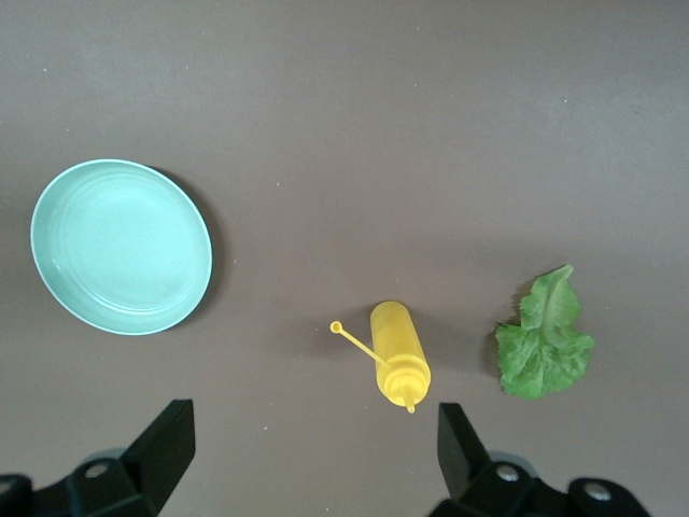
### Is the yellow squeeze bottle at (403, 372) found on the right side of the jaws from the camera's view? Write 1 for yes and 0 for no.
1

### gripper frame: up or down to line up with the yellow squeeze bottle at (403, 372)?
down

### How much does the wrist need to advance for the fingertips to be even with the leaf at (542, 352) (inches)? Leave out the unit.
12.9

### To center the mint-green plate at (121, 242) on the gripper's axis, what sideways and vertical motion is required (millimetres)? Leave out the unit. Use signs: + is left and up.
245, 43

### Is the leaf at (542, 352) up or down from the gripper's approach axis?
down

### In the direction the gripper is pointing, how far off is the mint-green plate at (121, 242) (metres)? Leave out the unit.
0.320

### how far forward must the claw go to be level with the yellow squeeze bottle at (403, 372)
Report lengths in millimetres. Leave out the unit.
183

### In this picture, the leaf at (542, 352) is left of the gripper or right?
right

